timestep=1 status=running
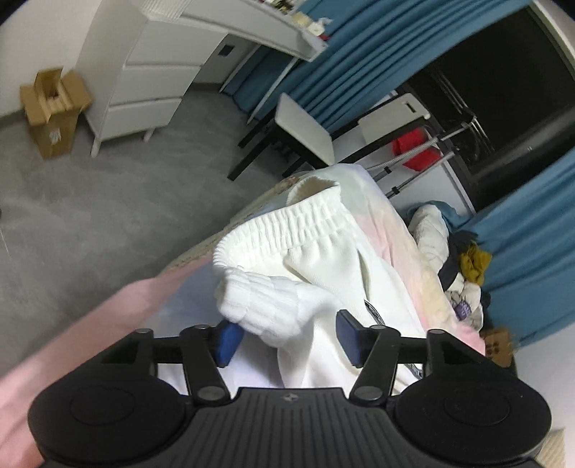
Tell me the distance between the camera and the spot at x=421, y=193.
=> 5.7 feet
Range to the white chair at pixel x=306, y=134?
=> 4.3 feet
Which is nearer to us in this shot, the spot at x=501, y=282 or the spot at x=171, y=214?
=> the spot at x=171, y=214
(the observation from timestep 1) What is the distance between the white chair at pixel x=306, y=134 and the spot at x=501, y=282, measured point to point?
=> 6.0 feet
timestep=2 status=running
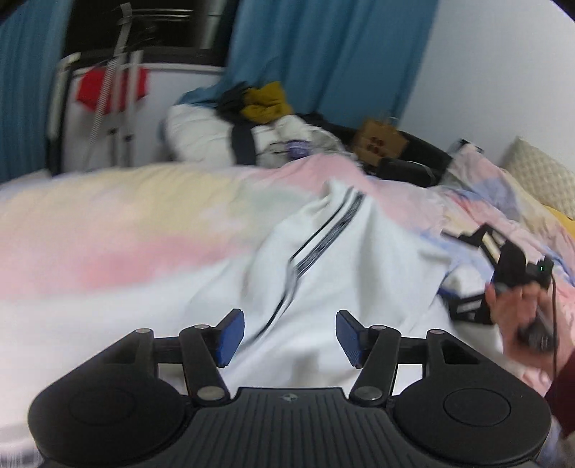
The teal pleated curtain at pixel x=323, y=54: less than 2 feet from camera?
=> nope
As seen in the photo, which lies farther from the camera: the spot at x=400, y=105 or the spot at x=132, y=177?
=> the spot at x=400, y=105
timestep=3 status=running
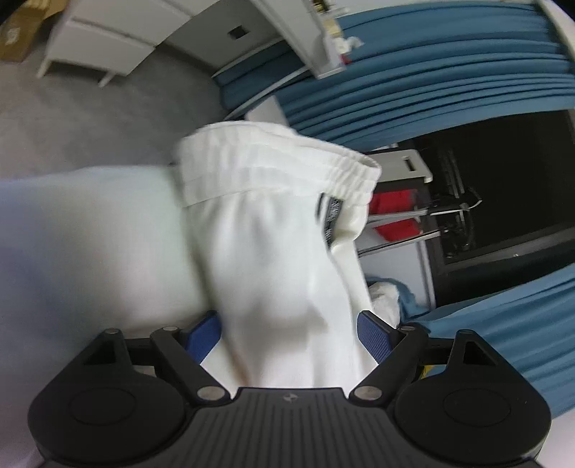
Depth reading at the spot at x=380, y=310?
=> 3.8 feet
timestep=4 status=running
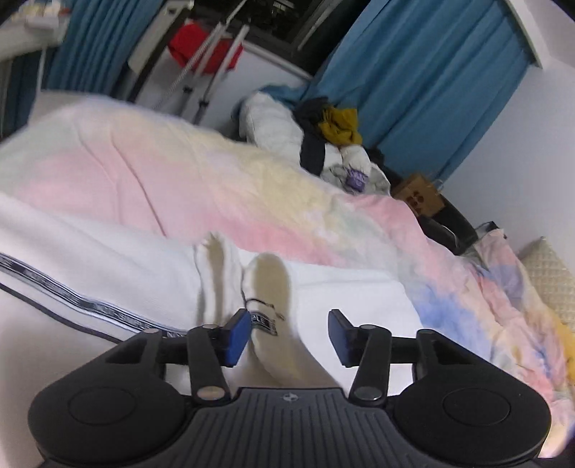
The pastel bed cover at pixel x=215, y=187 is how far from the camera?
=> 1.2 feet
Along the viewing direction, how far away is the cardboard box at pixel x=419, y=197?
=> 5.9 feet
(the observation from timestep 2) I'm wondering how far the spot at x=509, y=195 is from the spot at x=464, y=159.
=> 0.9 feet
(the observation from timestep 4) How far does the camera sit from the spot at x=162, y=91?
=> 3.9 feet
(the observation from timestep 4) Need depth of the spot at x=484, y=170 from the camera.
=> 5.9 feet
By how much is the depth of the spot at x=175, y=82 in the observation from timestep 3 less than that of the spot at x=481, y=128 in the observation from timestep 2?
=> 0.6 feet
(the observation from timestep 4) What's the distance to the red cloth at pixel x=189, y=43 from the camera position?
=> 3.1 feet
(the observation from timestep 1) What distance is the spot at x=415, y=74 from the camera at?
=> 4.9 feet
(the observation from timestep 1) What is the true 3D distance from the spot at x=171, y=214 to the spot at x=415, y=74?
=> 6.0 feet
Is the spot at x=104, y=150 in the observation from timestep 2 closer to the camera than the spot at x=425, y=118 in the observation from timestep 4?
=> yep
